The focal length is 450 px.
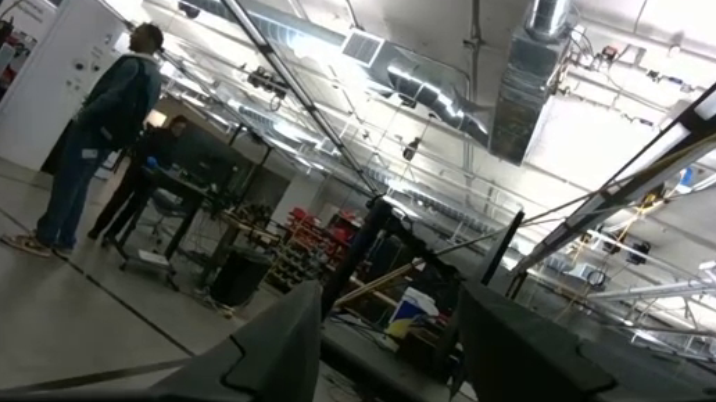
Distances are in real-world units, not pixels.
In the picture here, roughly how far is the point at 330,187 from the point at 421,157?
99.4 cm

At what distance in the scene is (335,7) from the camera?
10.383 ft

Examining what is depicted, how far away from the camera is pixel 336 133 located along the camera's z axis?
15.493 feet

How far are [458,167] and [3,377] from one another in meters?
4.02

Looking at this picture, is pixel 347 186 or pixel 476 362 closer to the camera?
pixel 476 362

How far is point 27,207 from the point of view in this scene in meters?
2.82

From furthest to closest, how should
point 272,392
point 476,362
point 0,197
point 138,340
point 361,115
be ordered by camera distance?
point 361,115, point 0,197, point 138,340, point 476,362, point 272,392

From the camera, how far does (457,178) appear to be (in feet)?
15.30

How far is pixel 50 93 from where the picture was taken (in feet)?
11.55

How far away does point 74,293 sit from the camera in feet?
7.18

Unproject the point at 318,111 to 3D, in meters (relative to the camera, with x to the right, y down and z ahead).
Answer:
(-0.400, -0.901, 4.566)

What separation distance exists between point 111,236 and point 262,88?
2.16 m

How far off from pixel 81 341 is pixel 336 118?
3251 millimetres

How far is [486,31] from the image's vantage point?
9.012 ft

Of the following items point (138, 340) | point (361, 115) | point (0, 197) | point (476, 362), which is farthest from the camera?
point (361, 115)

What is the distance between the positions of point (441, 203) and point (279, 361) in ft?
15.87

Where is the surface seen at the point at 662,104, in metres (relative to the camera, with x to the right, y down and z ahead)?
(1.702, -0.538, 2.531)

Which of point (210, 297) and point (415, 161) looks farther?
point (415, 161)

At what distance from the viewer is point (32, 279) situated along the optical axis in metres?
2.09

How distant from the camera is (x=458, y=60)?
10.291 ft

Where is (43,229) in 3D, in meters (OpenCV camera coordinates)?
(-1.687, 0.153, 2.363)

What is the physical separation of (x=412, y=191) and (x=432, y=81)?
179.9cm

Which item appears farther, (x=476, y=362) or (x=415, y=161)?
(x=415, y=161)
